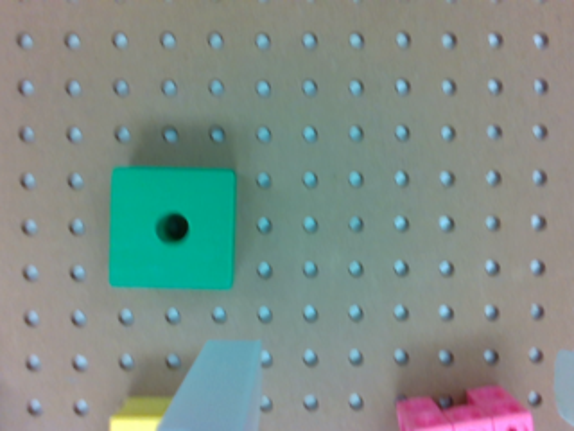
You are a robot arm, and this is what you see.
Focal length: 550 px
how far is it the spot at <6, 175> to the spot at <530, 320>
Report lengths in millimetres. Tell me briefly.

Around 299 mm.

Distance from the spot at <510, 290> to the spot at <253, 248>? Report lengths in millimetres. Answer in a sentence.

They're about 145 mm apart.

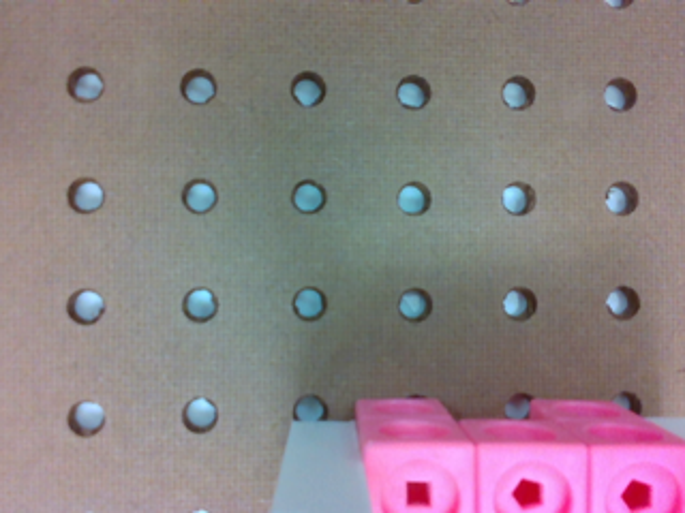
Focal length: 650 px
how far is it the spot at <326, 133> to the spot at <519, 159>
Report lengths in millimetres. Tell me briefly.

Around 47 mm.

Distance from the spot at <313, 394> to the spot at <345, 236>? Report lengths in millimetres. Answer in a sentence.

They're about 38 mm apart.

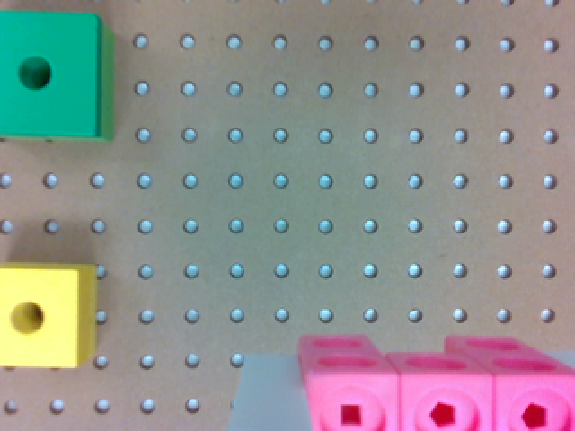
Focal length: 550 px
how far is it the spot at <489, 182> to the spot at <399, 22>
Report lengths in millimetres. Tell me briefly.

Around 102 mm.

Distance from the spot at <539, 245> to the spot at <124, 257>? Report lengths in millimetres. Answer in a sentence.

They're about 234 mm apart.

